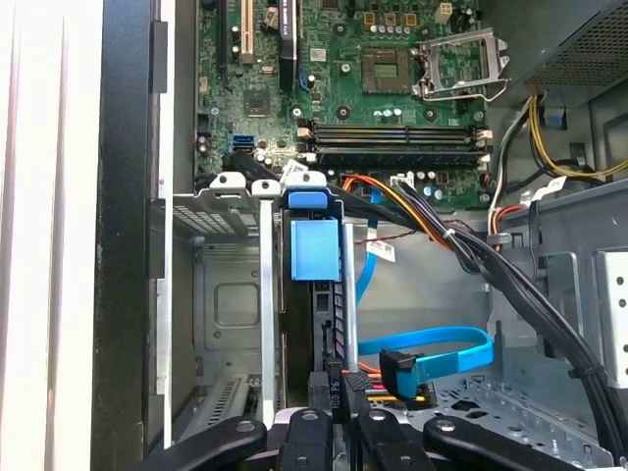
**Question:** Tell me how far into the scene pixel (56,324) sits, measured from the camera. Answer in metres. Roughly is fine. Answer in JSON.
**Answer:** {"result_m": 0.31}

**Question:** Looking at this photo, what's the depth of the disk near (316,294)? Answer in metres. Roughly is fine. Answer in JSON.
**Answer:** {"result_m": 0.17}

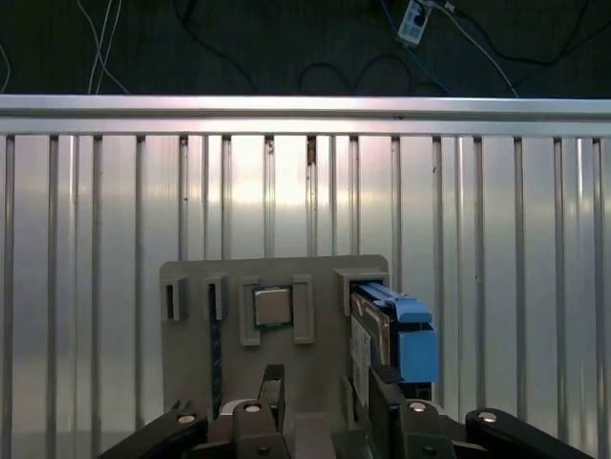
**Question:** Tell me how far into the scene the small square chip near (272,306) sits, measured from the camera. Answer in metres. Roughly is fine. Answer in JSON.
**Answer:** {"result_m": 0.33}

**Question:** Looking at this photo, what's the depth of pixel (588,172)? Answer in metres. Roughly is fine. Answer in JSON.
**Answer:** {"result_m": 0.36}

